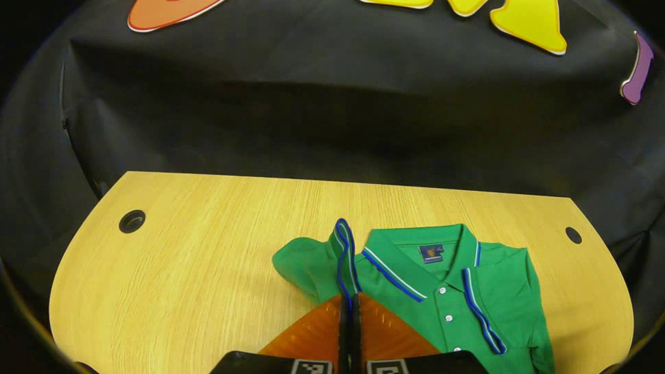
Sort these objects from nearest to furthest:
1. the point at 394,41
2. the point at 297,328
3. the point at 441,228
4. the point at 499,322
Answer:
the point at 297,328 < the point at 499,322 < the point at 394,41 < the point at 441,228

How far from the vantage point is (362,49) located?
213 millimetres

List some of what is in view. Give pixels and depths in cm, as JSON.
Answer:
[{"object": "green polo shirt", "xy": [456, 293], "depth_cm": 19.3}, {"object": "wooden table", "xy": [181, 279], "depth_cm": 20.4}]

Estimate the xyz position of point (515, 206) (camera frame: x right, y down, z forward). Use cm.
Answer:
(34.6, 3.5, 31.1)

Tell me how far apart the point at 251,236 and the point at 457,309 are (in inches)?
10.54

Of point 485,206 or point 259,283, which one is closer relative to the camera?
point 259,283

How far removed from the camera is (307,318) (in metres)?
0.10

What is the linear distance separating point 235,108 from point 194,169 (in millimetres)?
157

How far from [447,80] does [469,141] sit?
0.12m

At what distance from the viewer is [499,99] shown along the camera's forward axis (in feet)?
0.74

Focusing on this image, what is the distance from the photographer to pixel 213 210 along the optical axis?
0.959ft

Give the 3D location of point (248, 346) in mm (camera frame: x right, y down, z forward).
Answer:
(-90, 181, 154)

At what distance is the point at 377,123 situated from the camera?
282 millimetres

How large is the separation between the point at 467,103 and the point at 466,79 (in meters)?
0.04

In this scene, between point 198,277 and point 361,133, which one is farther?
point 361,133

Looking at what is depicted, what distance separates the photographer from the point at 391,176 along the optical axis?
0.34m

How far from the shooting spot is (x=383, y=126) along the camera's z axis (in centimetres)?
28.4

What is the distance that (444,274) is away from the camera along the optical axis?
0.22 m
